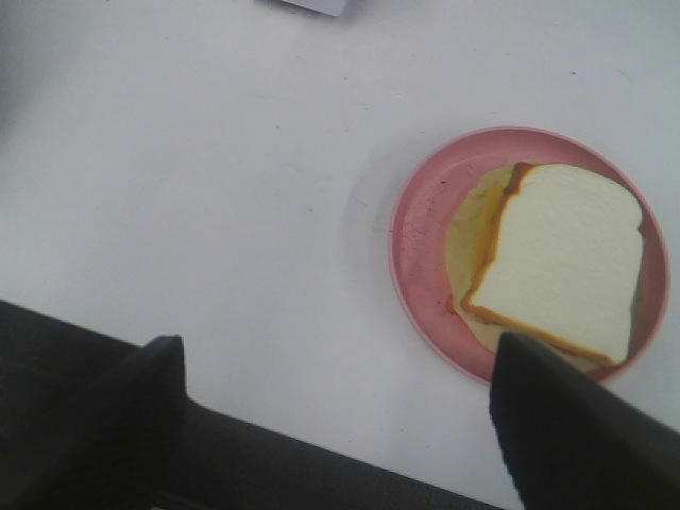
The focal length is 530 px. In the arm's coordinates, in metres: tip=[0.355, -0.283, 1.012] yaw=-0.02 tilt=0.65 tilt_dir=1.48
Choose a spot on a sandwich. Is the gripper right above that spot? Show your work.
Sandwich: at (561, 261)
Going straight down, the gripper lands at: (310, 386)
Error right in the picture ~ 0.171 m
Error up in the picture ~ 0.082 m
Picture right, in the arm's axes = (cos(yaw), sin(yaw)) = (cos(-0.02), sin(-0.02)) = (1.000, -0.020)
Picture up, in the arm's axes = (-sin(yaw), cos(yaw)) = (0.020, 1.000)
Move = error right * picture right + error up * picture up = 0.171 * (1.000, -0.020) + 0.082 * (0.020, 1.000) = (0.173, 0.079) m
Goal = tip + move = (0.355, -0.283) + (0.173, 0.079) = (0.528, -0.204) m
Distance to move = sqrt(0.173**2 + 0.079**2) = 0.190 m
Lined up (within 0.02 m)? 0.190 >= 0.02, so no
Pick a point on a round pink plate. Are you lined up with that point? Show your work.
Round pink plate: at (420, 224)
Going straight down, the gripper lands at: (310, 386)
Error right in the picture ~ 0.087 m
Error up in the picture ~ 0.125 m
Picture right, in the arm's axes = (cos(yaw), sin(yaw)) = (cos(-0.02), sin(-0.02)) = (1.000, -0.020)
Picture up, in the arm's axes = (-sin(yaw), cos(yaw)) = (0.020, 1.000)
Move = error right * picture right + error up * picture up = 0.087 * (1.000, -0.020) + 0.125 * (0.020, 1.000) = (0.089, 0.123) m
Goal = tip + move = (0.355, -0.283) + (0.089, 0.123) = (0.444, -0.160) m
Distance to move = sqrt(0.089**2 + 0.123**2) = 0.152 m
Lined up (within 0.02 m)? 0.152 >= 0.02, so no
